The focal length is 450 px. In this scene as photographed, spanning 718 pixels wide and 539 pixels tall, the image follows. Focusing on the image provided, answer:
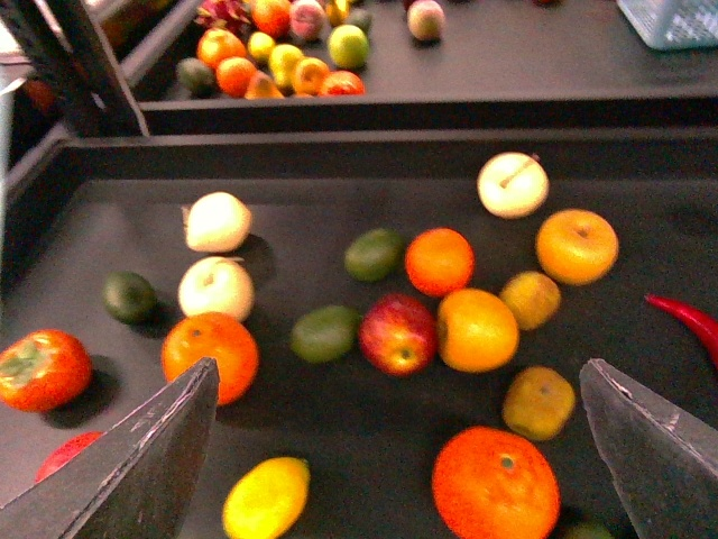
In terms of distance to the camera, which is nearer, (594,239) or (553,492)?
(553,492)

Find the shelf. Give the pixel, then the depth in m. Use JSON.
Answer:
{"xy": [359, 431], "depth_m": 0.450}

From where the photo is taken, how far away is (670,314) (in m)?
0.503

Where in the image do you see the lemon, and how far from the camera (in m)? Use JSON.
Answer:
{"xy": [266, 496], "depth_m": 0.376}

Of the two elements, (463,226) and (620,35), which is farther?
(620,35)

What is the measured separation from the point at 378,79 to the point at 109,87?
1.721 feet

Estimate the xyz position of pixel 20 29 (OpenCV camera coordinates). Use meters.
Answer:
(-0.473, -0.343, 0.621)

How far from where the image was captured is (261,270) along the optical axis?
23.80 inches

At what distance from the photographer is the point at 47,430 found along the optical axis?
485 millimetres

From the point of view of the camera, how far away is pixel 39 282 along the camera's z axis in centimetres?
63.8

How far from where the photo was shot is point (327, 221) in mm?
654

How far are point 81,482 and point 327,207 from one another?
0.626 metres

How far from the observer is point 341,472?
427 mm

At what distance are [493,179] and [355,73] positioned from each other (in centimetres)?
55.2

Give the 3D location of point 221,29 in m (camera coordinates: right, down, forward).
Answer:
(-0.342, -0.612, 1.105)

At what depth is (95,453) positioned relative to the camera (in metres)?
0.069

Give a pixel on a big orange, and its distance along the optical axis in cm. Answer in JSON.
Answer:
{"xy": [494, 486], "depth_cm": 33.2}

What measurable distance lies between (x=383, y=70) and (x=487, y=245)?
1.919 feet

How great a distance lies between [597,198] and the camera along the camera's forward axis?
2.079 ft

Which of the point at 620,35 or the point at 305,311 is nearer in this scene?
the point at 305,311
